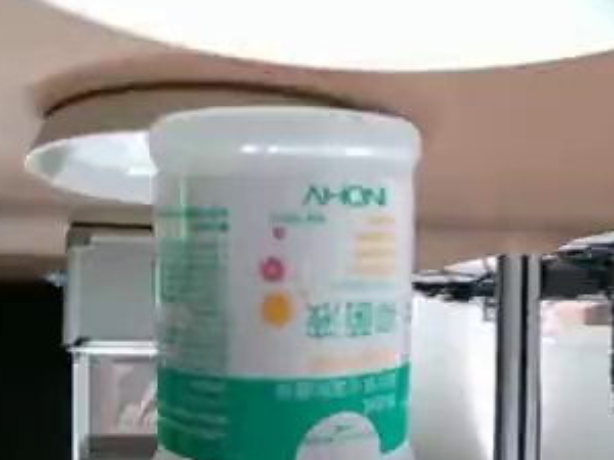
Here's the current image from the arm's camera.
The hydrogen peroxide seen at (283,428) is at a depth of 4.6 inches.
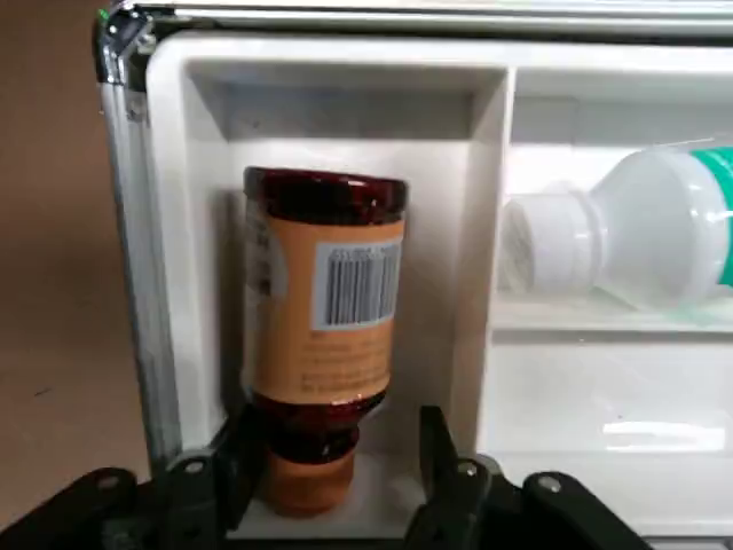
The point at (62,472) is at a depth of 10.1 inches.
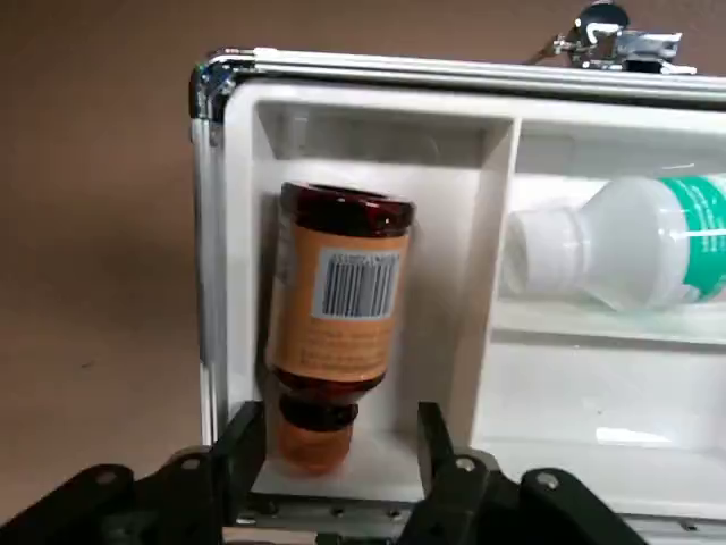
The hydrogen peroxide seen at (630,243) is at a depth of 5.3 inches.
